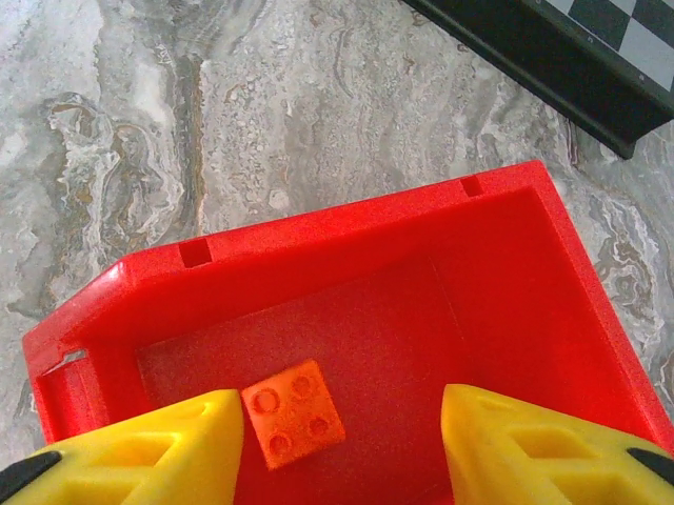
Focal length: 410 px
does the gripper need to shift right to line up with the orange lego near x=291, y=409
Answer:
no
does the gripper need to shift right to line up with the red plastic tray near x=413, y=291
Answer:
yes
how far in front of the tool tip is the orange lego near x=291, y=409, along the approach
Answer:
Something like 4.8 centimetres.
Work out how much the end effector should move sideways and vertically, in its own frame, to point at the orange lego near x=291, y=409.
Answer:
Move the gripper 1.9 centimetres left and 5.1 centimetres down.
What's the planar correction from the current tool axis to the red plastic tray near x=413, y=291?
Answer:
You'd move 3.6 centimetres right and 3.2 centimetres down.
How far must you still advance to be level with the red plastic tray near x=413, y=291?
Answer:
10.5 centimetres from the fingertips.
